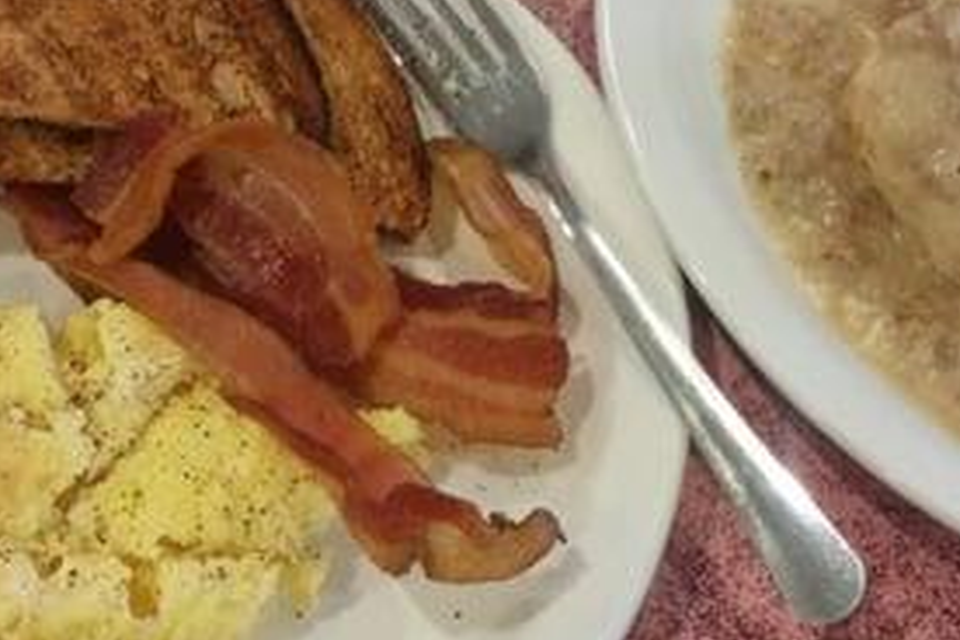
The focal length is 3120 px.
Could you estimate how far the fork handle located at column 725, row 436 is from the camera in centimeters? -> 64
Could you estimate how far the bacon strip located at column 293, row 408 is from the camera in centimeters? -> 61
Could you estimate how far the metal fork located at column 523, row 140 is from the camera in centimeters? -> 66
The fork handle located at column 725, row 436 — how long is it in centimeters? -> 11
What is the distance between the bacon strip located at column 293, row 408 and the metal fork located at column 523, row 140, measured point to point in centimeters? -> 9
